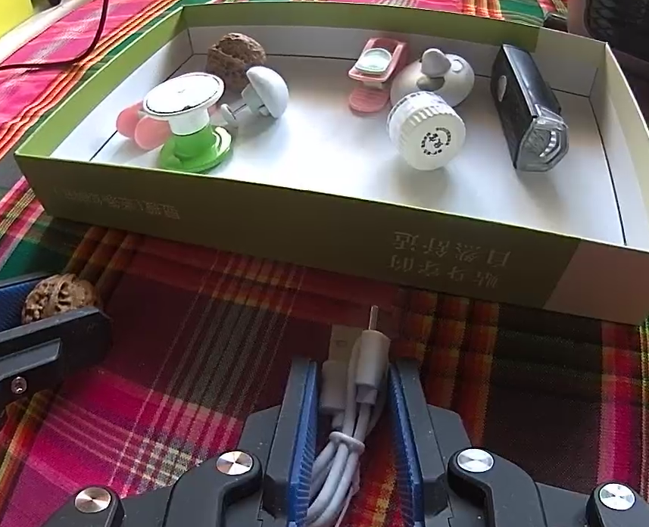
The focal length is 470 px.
Input: How far apart are the spot at pixel column 294, row 247 and the spot at pixel column 556, row 411 in real space, point to point (centimeters)?
Output: About 9.4 centimetres.
Input: How far is the spot at pixel column 556, row 411 from where the picture was taken (centimeters)?
Output: About 11.8 centimetres.
Input: Does the camera see the spot at pixel column 42, row 408 from a shorter distance than the spot at pixel column 87, row 179? (yes/no)
Output: Yes.
Input: I want to know how far the spot at pixel column 574, row 70 is from the camera. (Unit: centimeters)
Output: About 20.1 centimetres.
Input: Please tell me the depth of the spot at pixel column 407, row 325 as seen from the camera. (Unit: centimeters)
Output: About 14.0 centimetres.
Input: Figure out whether the spot at pixel column 316, row 506 or the spot at pixel column 294, row 247 is nearer the camera.
Output: The spot at pixel column 316, row 506.
